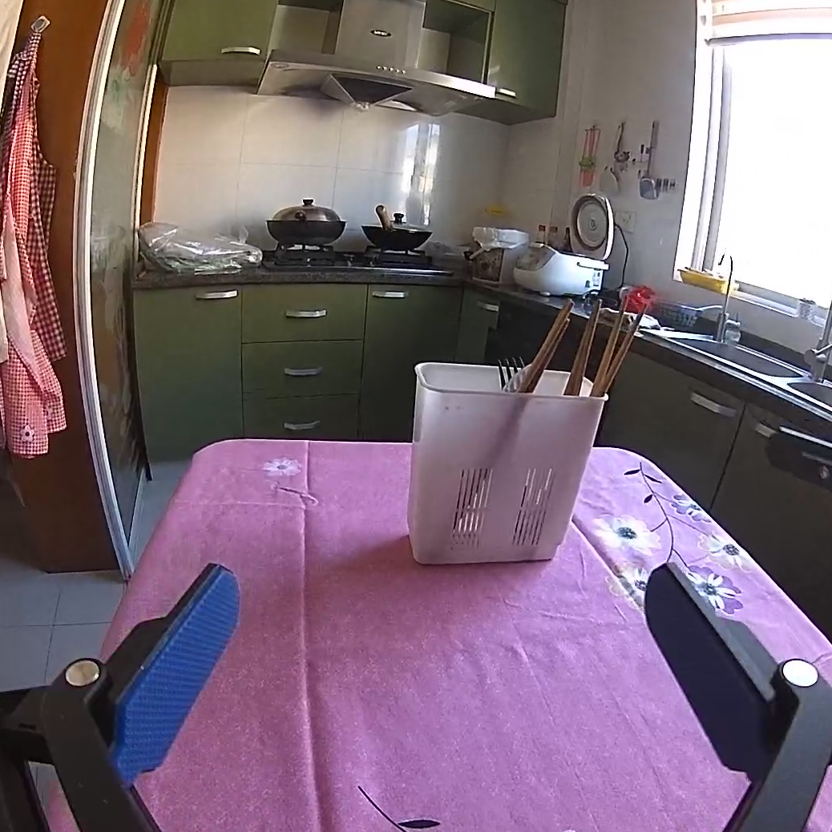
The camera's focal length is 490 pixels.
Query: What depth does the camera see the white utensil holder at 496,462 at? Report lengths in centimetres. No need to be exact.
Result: 37 centimetres.
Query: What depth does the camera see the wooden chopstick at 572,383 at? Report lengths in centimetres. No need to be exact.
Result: 40 centimetres.
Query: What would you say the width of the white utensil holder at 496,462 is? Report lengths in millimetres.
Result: That'd be about 136 millimetres.
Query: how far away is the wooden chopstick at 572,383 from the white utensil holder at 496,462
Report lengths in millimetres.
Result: About 100 millimetres.
